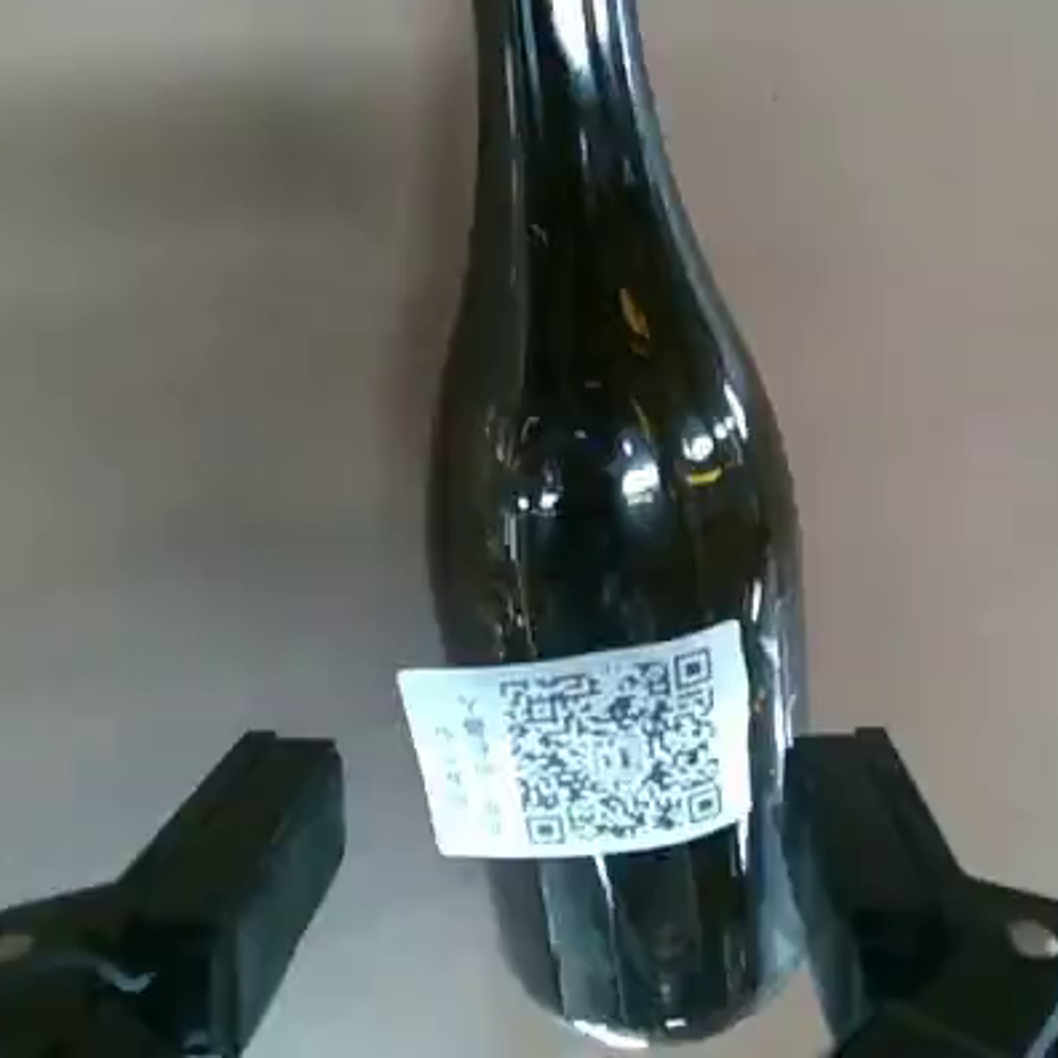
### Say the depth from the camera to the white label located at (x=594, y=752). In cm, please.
20.9

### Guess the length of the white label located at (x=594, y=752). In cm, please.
6.9

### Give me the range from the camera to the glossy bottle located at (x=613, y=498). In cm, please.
20.6

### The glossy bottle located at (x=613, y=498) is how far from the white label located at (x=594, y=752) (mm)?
52

